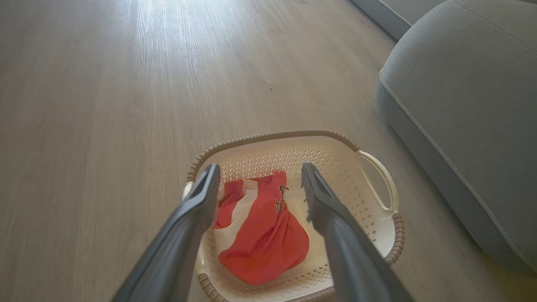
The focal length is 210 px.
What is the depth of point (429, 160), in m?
0.486
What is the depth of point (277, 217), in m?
0.357
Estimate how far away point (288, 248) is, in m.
0.335
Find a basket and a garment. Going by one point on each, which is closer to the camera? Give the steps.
Basket: pixel (250, 156), depth ≈ 37.2 cm
Garment: pixel (261, 238), depth ≈ 33.5 cm
Comparison: 33.5 < 37.2
Closer: garment
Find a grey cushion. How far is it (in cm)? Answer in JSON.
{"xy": [459, 70], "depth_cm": 38.8}
